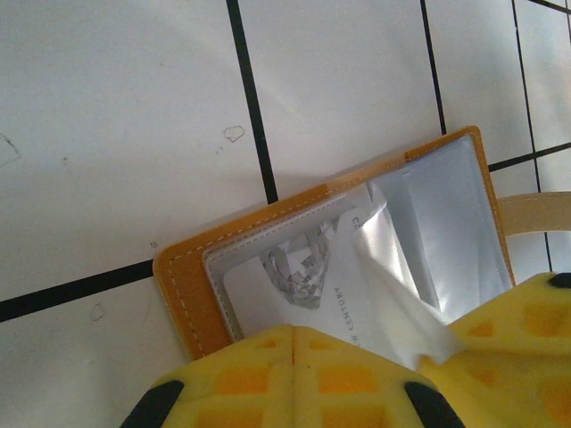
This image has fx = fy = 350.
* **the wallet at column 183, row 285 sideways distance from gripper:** 3 cm left
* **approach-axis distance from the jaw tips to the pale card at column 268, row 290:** 1 cm
